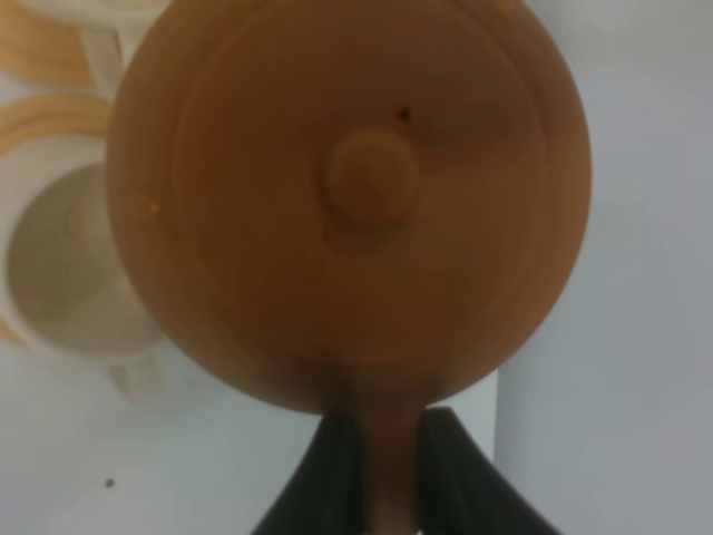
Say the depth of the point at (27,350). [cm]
19.4 cm
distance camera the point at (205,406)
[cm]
24.0 cm
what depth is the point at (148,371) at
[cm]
22.1 cm
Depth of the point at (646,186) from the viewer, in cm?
29.6 cm
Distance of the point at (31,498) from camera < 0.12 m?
no
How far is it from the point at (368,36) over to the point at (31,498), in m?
0.172 m
